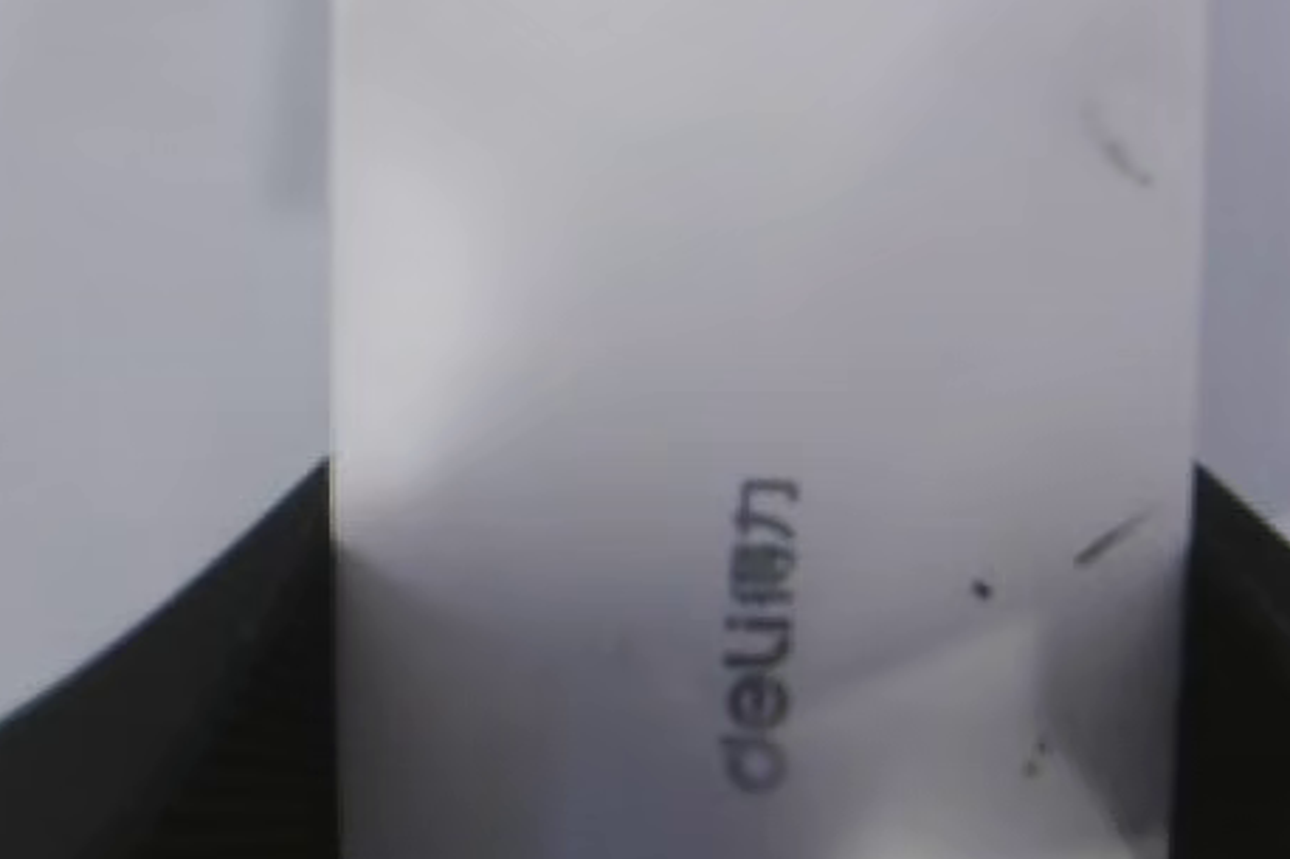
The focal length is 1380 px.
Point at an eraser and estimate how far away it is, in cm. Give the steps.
Location: (759, 322)
Opposite edges: (333, 329), (1195, 329)
Size in pixels = 1195 - 333 = 862 px
Physical size: about 6.0 cm
Depth = focal length * physical size / size in pixels = 1380 * 6.0 / 862 = 9.6 cm
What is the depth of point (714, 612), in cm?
9.6
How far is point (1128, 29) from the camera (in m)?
0.10
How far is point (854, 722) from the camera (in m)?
0.10
